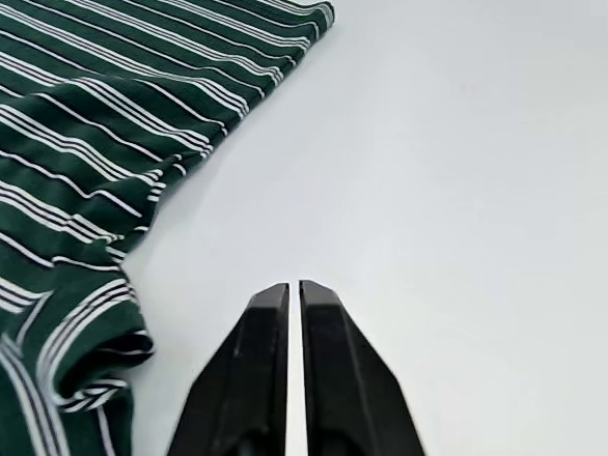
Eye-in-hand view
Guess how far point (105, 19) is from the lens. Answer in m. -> 0.315 meters
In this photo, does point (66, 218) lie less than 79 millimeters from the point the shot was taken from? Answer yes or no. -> no
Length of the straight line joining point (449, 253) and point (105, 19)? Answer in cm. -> 37.3 centimeters
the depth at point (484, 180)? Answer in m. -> 0.231 meters
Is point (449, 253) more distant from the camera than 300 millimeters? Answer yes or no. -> no
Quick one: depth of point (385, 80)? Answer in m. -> 0.284 meters
